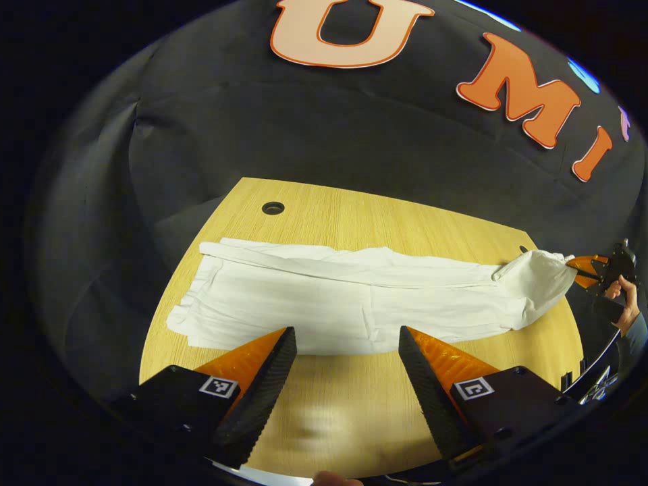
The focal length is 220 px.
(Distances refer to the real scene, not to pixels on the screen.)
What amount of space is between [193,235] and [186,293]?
1.118 feet

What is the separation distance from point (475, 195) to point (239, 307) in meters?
0.679

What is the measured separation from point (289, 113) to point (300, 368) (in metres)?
0.551

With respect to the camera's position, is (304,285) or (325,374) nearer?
(325,374)

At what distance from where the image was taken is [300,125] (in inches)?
17.11

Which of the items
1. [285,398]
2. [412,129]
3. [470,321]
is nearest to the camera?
[285,398]

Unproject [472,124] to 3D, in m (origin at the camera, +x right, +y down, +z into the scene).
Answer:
(0.325, -0.312, 0.331)

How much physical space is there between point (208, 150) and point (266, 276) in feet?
1.394

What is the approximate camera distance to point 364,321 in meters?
0.315

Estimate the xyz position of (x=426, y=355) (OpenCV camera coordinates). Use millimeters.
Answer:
(56, 72, 96)

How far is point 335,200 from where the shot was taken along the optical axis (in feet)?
1.895

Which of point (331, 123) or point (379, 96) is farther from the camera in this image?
point (331, 123)

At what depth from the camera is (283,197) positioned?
55.9 centimetres

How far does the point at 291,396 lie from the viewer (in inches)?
8.40

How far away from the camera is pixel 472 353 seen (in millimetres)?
263

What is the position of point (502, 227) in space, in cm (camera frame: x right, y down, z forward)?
(66.7, -7.1, 60.8)

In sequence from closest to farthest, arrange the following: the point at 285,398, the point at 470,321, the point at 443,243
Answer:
the point at 285,398 < the point at 470,321 < the point at 443,243

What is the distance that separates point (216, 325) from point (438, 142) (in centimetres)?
60.8

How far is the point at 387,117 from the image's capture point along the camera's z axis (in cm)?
38.4

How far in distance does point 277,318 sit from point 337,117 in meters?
0.467

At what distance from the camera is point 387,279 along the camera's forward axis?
0.386 m

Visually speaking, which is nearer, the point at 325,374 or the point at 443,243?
the point at 325,374

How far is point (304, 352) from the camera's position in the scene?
26.6cm
